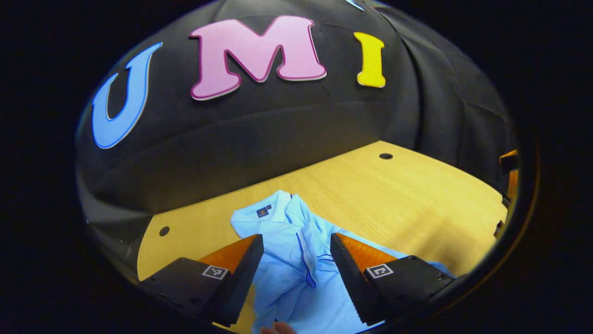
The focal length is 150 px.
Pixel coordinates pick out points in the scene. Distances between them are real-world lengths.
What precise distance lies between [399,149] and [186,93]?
74.4 centimetres

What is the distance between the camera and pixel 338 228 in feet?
0.823

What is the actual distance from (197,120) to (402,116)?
2.633 ft

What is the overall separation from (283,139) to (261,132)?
0.068 metres

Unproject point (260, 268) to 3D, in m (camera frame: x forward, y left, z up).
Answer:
(0.191, 0.059, -0.188)

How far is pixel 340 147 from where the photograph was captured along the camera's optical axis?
1.655 ft

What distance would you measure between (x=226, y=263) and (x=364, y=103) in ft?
1.831

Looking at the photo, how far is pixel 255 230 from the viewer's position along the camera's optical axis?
11.52 inches

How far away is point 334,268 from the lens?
16.3 centimetres

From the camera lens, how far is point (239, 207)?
387 millimetres

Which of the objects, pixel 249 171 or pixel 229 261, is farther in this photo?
pixel 249 171

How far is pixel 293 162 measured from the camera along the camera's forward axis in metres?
0.470

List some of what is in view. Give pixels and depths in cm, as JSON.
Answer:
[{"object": "light blue shirt", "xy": [296, 260], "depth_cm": 19.2}, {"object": "wooden table", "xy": [407, 199], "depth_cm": 26.9}]

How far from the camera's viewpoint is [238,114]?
1.042 ft

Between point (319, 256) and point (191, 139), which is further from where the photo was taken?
point (191, 139)

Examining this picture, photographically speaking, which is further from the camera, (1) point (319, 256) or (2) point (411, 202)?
(2) point (411, 202)

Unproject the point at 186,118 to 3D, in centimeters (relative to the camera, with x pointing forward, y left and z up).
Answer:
(26.4, 25.9, 13.7)

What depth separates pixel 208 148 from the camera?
13.24 inches
